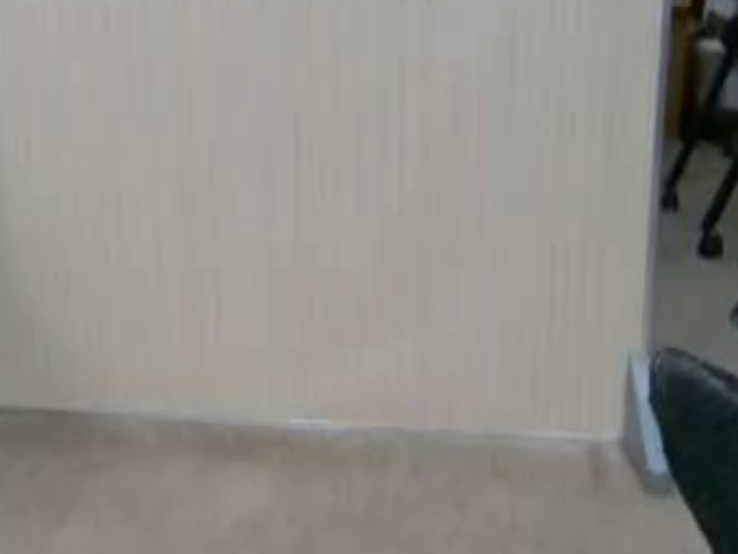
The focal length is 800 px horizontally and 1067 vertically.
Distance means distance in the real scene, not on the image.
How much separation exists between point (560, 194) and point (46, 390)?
848mm

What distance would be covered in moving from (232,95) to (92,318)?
36.0cm

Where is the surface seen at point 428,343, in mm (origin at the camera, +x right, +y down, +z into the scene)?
(86, 76, 1223)

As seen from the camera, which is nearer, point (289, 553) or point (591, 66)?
point (289, 553)

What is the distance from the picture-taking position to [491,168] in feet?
3.855

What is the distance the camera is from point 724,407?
0.121 meters

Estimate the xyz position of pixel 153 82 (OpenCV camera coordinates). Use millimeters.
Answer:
(-325, -219, 1195)

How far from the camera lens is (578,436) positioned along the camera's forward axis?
122.5cm

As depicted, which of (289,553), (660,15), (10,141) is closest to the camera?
(289,553)

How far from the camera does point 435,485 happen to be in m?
1.115

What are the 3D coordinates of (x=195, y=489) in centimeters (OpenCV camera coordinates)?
(-24.4, 22.4, 109.9)

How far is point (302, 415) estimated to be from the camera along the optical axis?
1.261m

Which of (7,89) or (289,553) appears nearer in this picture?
(289,553)

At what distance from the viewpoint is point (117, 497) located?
107.8 cm

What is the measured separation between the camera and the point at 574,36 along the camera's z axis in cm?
114.0

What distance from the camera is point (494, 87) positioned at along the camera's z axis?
45.60 inches

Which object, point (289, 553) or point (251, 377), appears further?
point (251, 377)

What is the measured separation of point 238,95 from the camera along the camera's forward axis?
46.81 inches

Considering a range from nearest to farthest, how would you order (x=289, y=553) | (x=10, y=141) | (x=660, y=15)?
1. (x=289, y=553)
2. (x=660, y=15)
3. (x=10, y=141)

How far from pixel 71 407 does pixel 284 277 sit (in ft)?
1.357

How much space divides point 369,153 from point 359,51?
0.351 ft

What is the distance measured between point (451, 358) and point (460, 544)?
0.926 feet

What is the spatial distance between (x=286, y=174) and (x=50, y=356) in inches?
18.47
